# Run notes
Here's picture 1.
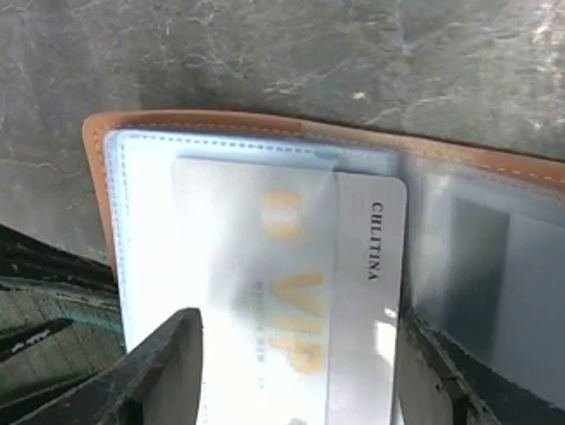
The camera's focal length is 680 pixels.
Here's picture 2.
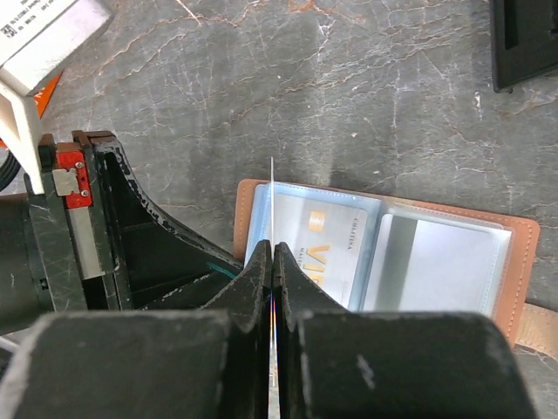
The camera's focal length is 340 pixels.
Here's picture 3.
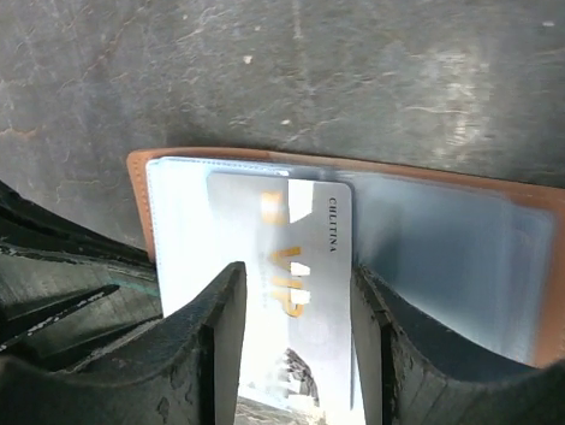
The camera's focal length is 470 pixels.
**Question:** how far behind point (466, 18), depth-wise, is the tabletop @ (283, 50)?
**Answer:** 3.7 cm

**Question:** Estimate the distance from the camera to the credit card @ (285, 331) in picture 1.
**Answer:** 16.2 cm

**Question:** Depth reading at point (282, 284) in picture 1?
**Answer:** 15.8 cm

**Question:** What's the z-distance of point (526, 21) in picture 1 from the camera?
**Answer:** 11.9 cm

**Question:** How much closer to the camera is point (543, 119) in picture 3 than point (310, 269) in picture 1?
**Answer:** 4.3 cm

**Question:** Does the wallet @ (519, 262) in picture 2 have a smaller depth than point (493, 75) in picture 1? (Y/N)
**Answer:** N

